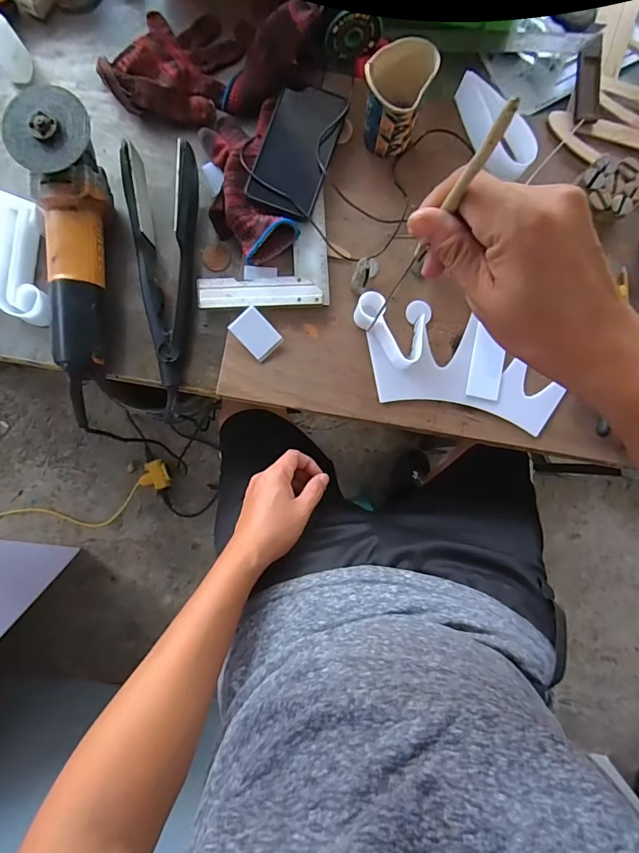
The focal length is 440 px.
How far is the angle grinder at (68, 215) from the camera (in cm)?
47.2
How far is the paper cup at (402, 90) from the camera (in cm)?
49.6
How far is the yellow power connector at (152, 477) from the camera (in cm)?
120.5
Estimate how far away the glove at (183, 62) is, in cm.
54.0
